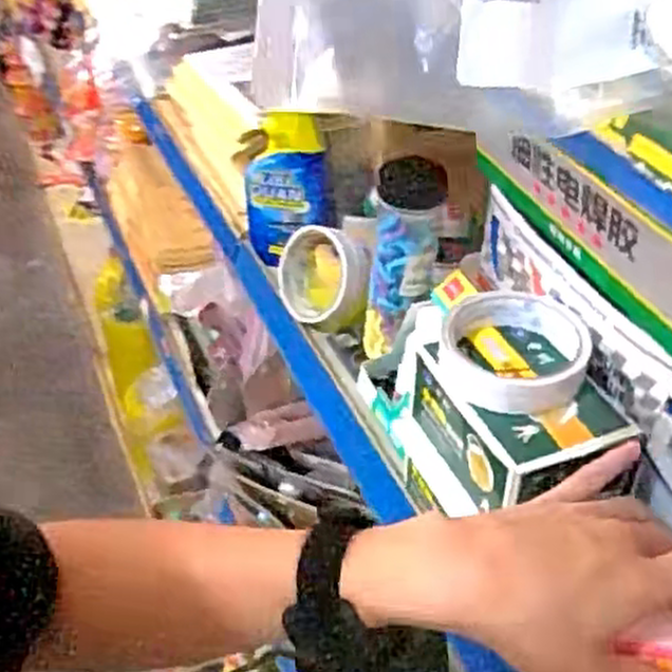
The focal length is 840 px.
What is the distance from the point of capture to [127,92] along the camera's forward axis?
1012mm

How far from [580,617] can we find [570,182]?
9.77 inches

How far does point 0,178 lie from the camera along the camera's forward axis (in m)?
2.609

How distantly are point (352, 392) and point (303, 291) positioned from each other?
0.435 ft

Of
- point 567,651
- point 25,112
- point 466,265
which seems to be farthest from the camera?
point 25,112

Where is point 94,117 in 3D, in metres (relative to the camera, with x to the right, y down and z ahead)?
(-0.474, -0.428, 1.642)

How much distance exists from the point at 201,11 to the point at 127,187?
2.209 ft

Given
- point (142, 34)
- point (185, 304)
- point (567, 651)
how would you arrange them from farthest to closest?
1. point (185, 304)
2. point (142, 34)
3. point (567, 651)

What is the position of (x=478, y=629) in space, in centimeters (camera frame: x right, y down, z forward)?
(6.1, 12.7, 36.5)

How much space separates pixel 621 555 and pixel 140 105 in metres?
0.810

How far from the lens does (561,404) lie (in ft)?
1.625

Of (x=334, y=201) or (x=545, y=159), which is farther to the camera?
(x=334, y=201)

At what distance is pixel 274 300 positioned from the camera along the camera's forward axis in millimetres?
858

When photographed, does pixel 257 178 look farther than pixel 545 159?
Yes

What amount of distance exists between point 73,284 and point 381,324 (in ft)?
5.870

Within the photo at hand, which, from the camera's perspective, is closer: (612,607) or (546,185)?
(612,607)

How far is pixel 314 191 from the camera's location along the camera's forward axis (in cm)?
78.0

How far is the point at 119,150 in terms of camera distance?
5.107 ft

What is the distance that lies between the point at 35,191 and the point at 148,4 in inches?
67.66

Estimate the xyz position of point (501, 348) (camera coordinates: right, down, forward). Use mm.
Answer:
(103, 8, 523)

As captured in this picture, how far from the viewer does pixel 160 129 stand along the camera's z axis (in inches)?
39.46

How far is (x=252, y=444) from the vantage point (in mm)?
861

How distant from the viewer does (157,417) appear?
156.4cm
